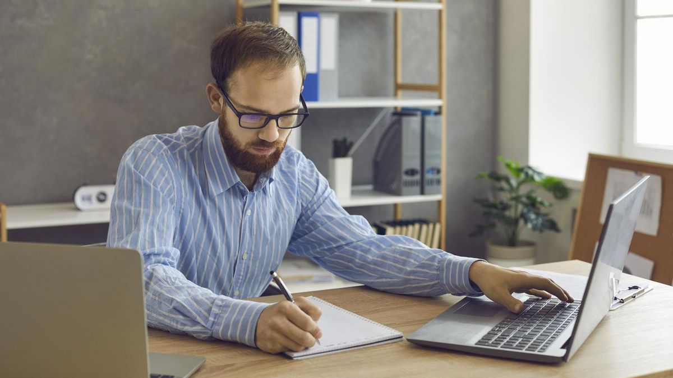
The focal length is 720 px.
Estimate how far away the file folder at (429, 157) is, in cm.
310.4
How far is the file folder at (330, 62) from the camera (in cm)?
288.5
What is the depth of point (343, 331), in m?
1.21
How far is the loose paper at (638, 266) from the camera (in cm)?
230.5
